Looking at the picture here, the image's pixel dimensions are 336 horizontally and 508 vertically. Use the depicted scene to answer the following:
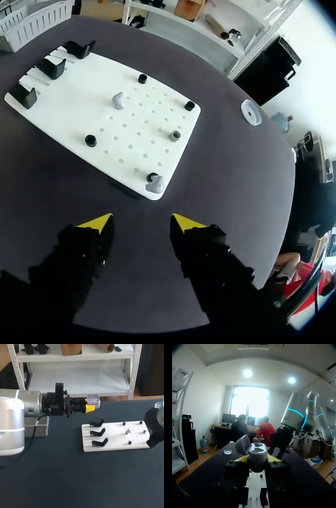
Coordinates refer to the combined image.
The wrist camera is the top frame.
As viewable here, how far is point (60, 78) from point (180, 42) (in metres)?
1.639

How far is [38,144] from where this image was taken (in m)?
0.129

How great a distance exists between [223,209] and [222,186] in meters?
0.033

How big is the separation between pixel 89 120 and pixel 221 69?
5.486ft

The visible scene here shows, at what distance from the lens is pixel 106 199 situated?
15.1cm

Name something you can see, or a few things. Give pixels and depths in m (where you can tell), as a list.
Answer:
- white slatted basket (30, 21)
- small white disc (251, 113): 0.288 m

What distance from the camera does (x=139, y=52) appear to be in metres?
0.218

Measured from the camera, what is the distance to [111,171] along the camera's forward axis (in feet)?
0.511

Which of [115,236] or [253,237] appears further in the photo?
[253,237]

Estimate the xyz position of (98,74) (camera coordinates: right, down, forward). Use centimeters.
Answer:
(-10.0, -14.2, 17.2)

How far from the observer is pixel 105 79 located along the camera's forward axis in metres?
0.175

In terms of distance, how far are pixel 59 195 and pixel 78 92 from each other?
0.461ft

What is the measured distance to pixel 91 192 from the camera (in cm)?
14.6

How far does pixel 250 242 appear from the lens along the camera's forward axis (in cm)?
21.6

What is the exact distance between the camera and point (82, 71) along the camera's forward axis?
0.164 metres

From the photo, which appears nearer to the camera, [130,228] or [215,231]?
[215,231]

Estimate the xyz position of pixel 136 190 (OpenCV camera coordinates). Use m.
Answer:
(-0.034, 0.026, 0.162)

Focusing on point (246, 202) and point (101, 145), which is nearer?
point (101, 145)
